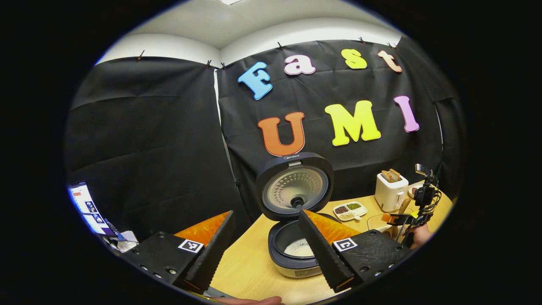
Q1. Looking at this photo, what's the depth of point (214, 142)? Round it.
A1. 89 centimetres

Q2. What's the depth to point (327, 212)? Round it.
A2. 54 centimetres

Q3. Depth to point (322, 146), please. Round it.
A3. 76 centimetres

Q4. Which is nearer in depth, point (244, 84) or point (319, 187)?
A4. Point (319, 187)

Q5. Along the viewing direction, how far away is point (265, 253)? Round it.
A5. 34 centimetres

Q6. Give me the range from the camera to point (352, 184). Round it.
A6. 67 centimetres

